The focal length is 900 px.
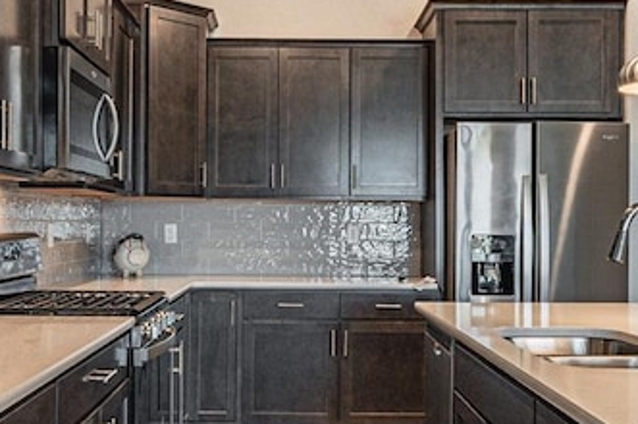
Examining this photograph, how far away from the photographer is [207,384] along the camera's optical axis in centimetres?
485

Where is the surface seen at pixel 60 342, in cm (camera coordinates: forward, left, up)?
(231, 67, -34)

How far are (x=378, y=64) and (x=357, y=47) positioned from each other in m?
0.16

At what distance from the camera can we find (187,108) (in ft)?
16.6

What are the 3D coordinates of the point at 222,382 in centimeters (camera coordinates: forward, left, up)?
(486, 53, -93)

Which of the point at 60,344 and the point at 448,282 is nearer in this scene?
the point at 60,344

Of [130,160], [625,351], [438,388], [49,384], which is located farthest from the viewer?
[130,160]

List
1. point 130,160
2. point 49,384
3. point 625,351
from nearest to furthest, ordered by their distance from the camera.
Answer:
1. point 49,384
2. point 625,351
3. point 130,160

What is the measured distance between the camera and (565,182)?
185 inches

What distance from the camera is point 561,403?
1658 mm

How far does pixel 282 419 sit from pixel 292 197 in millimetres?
1256

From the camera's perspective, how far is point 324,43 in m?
5.19

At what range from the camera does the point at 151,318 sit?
3283 millimetres

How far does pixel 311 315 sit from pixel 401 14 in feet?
6.45

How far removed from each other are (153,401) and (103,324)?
0.75 meters

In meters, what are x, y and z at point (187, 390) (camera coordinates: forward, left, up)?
(4.84, 0.71, -0.97)

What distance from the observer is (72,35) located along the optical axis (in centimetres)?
320

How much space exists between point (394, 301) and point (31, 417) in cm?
324

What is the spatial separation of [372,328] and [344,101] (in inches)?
51.8

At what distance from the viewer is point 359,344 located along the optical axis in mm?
4889

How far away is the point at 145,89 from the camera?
15.9 feet

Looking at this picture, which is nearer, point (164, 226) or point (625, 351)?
point (625, 351)

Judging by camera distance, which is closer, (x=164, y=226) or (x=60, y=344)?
(x=60, y=344)
